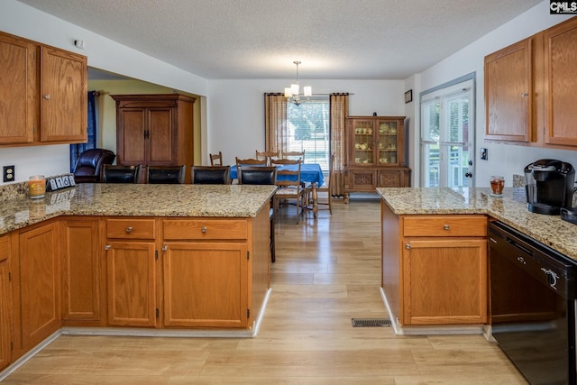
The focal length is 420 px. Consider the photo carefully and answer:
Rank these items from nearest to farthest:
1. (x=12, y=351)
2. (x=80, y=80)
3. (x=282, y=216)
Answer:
1. (x=12, y=351)
2. (x=80, y=80)
3. (x=282, y=216)

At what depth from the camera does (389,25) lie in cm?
404

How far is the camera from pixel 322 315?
300 cm

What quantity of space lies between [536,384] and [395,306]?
964 millimetres

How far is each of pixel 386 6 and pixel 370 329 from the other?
2542 millimetres

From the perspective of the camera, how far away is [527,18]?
357 cm

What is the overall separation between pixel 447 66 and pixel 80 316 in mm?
5260

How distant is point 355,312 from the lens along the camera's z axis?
3.05 meters

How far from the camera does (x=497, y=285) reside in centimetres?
238

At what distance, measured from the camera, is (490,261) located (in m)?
2.49

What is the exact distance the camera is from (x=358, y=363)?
2342 millimetres

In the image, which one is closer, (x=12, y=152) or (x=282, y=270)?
(x=12, y=152)

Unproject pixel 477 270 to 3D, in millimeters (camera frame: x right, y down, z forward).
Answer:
(1154, 479, 2564)

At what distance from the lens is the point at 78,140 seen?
321 centimetres

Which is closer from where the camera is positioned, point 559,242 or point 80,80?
point 559,242

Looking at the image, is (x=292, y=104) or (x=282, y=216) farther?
(x=292, y=104)

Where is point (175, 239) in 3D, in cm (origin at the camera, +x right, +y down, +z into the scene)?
(-68, 28, 254)

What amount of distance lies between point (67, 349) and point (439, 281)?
7.49 ft

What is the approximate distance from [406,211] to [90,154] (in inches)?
244

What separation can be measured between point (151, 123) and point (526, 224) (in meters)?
5.96

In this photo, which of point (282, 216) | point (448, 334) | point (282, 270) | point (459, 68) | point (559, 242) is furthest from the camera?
point (282, 216)

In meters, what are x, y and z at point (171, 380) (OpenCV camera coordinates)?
(-0.61, 0.98, 2.19)

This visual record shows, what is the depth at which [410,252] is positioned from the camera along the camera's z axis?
2.57 m
